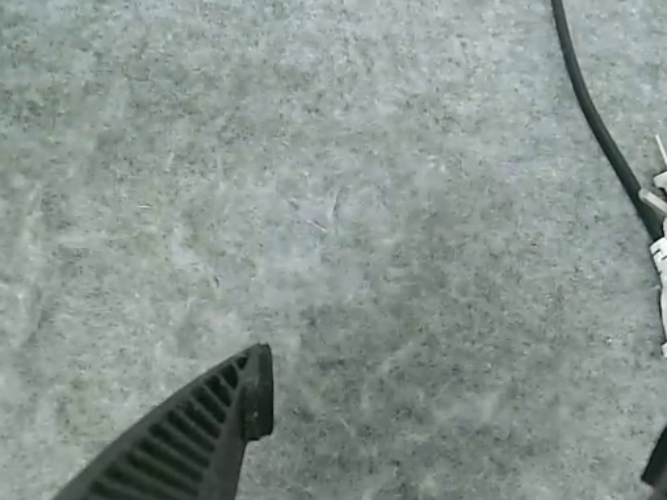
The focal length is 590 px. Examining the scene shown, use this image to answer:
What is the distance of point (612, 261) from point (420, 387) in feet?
0.24

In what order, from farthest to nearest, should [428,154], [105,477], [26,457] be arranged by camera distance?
[428,154], [26,457], [105,477]

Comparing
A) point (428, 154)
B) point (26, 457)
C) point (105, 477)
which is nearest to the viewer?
point (105, 477)

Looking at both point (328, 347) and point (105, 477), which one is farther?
point (328, 347)

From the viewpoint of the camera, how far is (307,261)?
181mm

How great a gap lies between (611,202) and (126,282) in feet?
0.51

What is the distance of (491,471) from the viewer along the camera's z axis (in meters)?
0.17

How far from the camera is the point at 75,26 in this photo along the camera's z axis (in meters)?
0.20

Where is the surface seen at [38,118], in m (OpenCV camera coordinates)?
(-0.095, -0.042, 0.190)

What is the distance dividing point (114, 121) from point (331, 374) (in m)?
0.11

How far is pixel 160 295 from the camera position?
0.17 m

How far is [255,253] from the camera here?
0.592ft

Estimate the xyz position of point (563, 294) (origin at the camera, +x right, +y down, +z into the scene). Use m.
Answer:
(0.070, 0.014, 0.186)

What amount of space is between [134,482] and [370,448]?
89mm

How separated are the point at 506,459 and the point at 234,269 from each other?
0.09 metres

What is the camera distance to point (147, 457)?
3.59 inches

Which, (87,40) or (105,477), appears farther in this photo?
(87,40)

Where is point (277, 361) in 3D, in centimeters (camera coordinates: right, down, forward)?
(-1.6, 3.2, 17.0)

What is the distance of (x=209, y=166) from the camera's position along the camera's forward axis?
189 mm

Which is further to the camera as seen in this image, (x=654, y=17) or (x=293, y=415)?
(x=654, y=17)

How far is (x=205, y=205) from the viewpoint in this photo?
18.4 centimetres

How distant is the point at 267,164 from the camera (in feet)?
0.63

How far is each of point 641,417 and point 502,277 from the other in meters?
0.06
